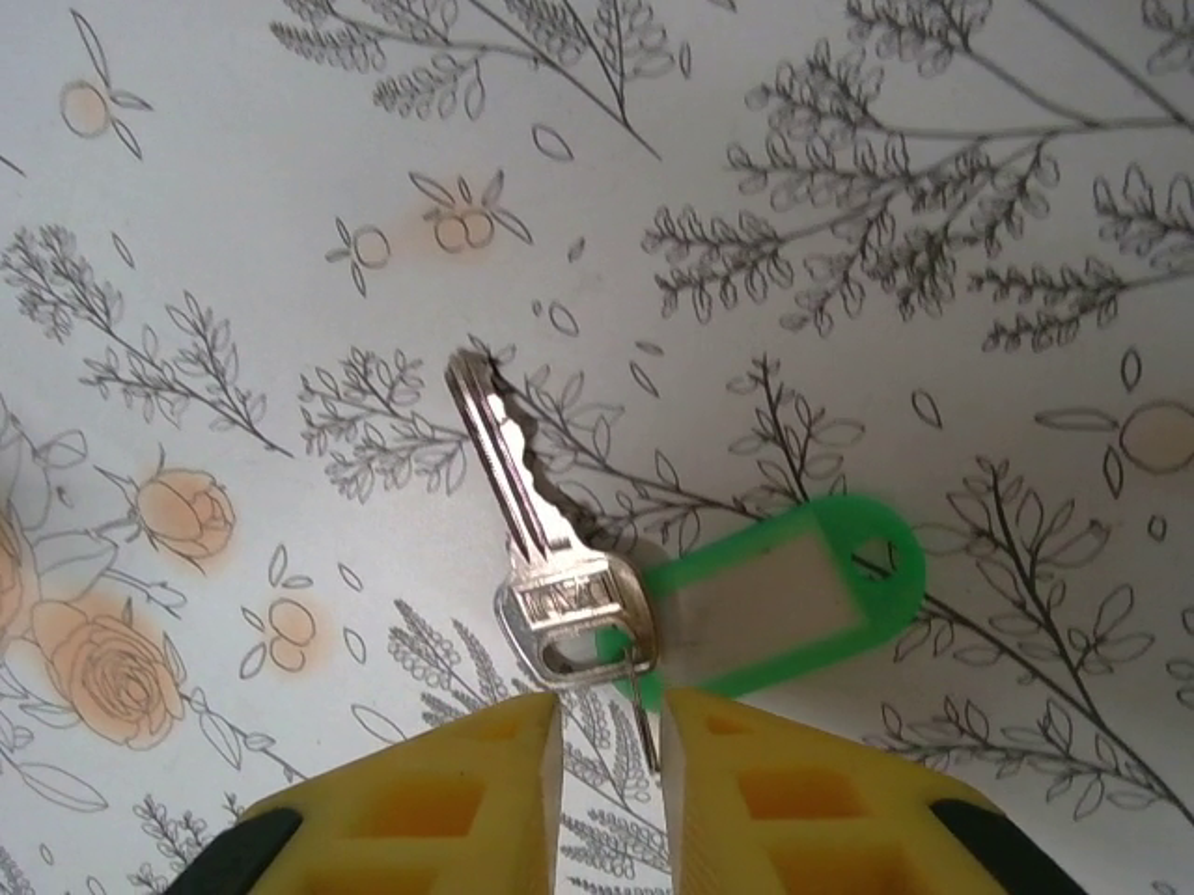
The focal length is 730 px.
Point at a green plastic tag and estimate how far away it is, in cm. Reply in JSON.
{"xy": [728, 605], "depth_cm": 10.6}
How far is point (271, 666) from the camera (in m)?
0.13
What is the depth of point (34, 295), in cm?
12.1
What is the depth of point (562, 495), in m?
0.11
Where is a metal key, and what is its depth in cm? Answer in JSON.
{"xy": [566, 592], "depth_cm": 11.1}
